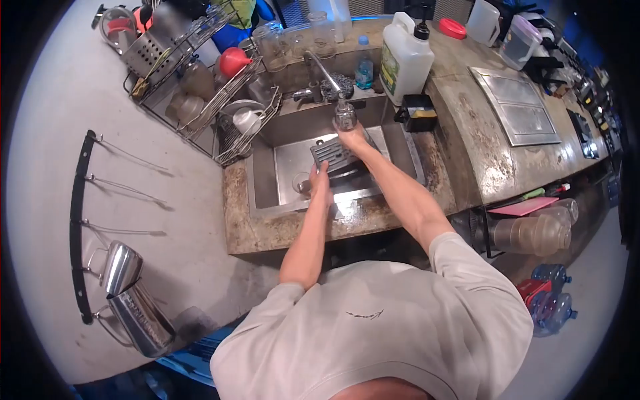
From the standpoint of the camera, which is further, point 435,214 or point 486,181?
point 486,181

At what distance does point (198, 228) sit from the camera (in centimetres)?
53.7

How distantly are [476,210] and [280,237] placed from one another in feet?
2.004

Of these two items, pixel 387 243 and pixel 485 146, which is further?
pixel 387 243

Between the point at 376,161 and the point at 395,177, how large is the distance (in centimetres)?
5.8

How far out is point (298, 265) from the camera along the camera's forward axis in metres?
0.410

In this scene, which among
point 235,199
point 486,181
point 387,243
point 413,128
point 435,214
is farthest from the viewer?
point 387,243

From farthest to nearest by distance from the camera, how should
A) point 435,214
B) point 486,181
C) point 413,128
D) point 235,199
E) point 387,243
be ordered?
point 387,243, point 235,199, point 413,128, point 486,181, point 435,214

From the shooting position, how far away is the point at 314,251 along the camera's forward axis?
44.4 cm

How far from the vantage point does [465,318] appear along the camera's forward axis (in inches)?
5.90

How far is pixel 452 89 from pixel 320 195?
526 mm

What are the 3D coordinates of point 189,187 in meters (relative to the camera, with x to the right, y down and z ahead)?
(-0.392, -0.030, 0.521)

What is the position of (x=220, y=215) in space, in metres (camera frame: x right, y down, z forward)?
(-0.360, 0.062, 0.664)

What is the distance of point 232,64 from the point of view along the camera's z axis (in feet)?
1.456

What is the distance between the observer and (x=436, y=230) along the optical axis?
29.1 cm

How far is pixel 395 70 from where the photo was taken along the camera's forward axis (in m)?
0.512

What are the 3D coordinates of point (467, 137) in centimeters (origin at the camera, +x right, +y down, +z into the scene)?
(39.7, -16.4, 43.8)

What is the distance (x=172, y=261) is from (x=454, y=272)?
1.924 feet

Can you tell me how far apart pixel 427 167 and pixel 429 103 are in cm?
25.0

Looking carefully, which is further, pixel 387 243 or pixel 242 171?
pixel 387 243

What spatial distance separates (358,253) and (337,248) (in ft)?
0.476

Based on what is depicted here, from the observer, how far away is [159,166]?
0.401m

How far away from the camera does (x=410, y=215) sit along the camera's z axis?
35.3 centimetres
